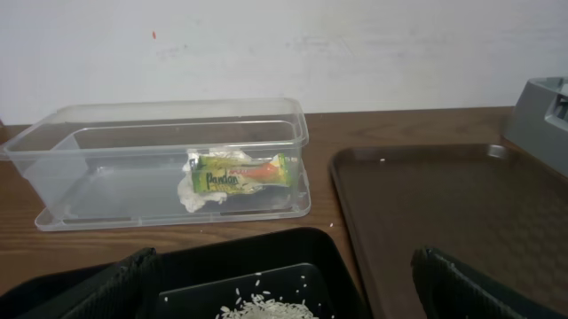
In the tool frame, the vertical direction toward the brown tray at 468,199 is down.
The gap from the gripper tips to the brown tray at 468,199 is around 14 inches.
